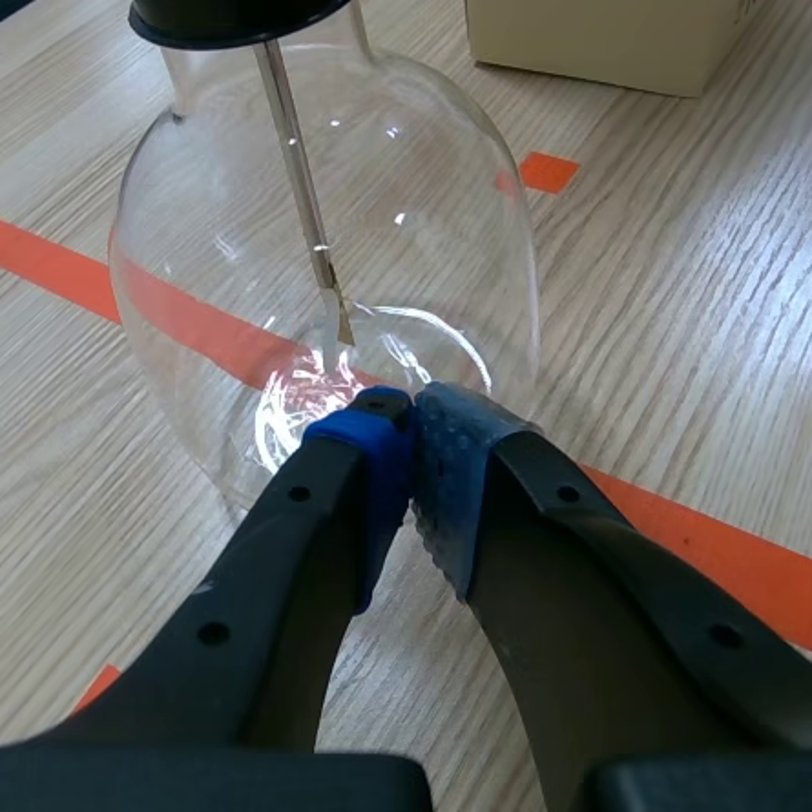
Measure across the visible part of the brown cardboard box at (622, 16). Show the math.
Actual span ≈ 10.6 cm
Edges: (468, 16), (750, 16)
Span in the image = 750 - 468 = 282 px
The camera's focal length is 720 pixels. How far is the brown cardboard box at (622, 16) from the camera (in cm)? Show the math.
Distance from the camera = focal length × actual span / span in the image = 720 × 10.6 / 282 = 27.1 cm
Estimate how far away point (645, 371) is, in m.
0.191
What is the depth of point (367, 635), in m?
0.162
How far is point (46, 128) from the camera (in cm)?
34.4
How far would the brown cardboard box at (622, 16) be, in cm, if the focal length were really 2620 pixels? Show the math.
Distance from the camera = focal length × actual span / span in the image = 2620 × 10.6 / 282 = 98.5 cm
